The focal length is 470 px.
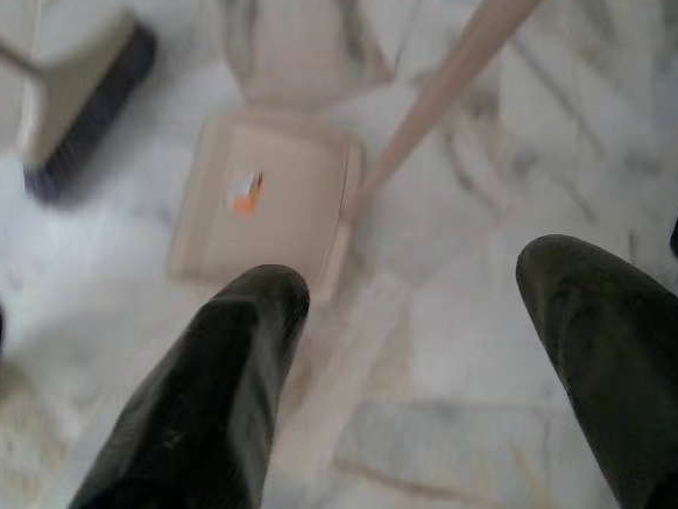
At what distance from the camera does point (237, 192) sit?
677mm

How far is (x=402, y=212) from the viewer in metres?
0.731

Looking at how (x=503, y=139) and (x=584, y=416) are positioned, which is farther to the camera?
(x=503, y=139)

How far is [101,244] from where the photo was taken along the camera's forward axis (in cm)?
64.7

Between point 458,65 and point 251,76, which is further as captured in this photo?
point 251,76

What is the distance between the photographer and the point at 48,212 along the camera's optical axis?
0.636 meters

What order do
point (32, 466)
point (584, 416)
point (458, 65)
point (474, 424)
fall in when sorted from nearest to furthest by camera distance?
point (584, 416)
point (458, 65)
point (32, 466)
point (474, 424)

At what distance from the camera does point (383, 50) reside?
74.5 centimetres

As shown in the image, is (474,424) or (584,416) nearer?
(584,416)

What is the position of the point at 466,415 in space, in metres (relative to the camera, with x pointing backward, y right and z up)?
(-0.743, 0.200, -0.251)

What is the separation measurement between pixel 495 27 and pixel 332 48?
24.09 inches

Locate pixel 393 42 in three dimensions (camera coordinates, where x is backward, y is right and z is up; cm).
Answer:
(-74.9, 8.8, 34.2)

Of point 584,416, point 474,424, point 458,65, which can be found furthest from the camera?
point 474,424

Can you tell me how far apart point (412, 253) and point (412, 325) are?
0.111 meters

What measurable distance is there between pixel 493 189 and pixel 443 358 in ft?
0.953

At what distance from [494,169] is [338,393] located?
0.444 metres

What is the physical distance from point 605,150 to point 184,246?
0.733 m

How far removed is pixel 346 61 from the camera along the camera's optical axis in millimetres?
731

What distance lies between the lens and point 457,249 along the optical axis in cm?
75.4

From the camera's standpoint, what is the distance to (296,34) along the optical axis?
2.362 ft

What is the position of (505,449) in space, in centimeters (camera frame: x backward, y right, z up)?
(-75.7, 26.4, -30.9)

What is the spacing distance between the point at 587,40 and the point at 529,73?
13.4 centimetres

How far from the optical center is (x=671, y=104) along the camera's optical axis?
85.5 cm
